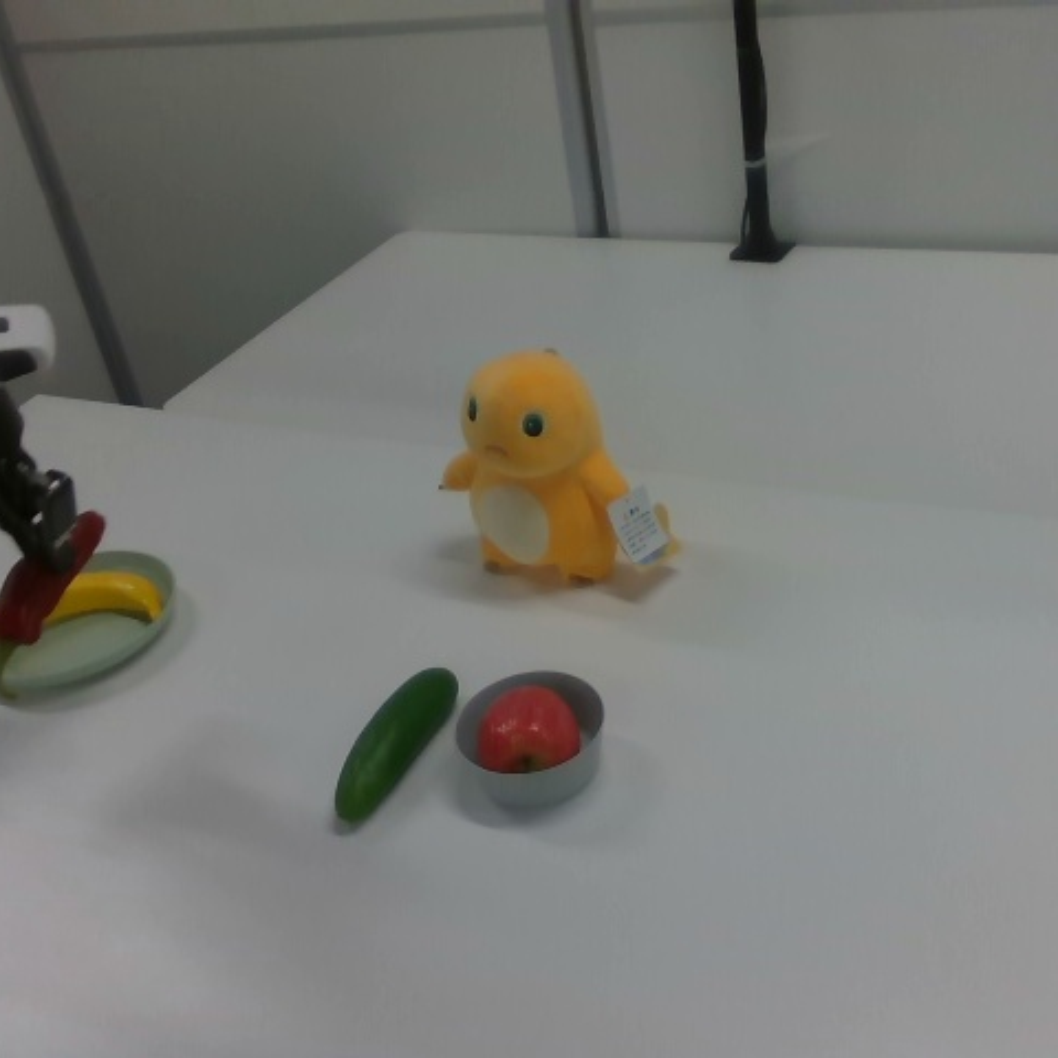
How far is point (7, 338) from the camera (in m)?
0.96
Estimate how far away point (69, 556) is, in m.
1.09
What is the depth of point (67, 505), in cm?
104.3
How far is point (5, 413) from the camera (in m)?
1.00
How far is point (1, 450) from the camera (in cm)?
100.3
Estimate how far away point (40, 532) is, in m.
1.06
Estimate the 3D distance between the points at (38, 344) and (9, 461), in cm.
10.3
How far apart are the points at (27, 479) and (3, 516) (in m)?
0.07
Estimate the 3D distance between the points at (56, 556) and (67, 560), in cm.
0.9
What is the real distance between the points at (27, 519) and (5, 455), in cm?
6.5
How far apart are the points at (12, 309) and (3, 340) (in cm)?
4.5
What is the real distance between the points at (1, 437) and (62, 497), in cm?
6.4
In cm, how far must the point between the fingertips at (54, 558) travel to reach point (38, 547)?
1.7
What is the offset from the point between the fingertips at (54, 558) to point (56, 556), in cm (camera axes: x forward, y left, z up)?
-2.5, -1.1, 0.2
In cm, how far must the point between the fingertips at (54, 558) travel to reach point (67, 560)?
3.0
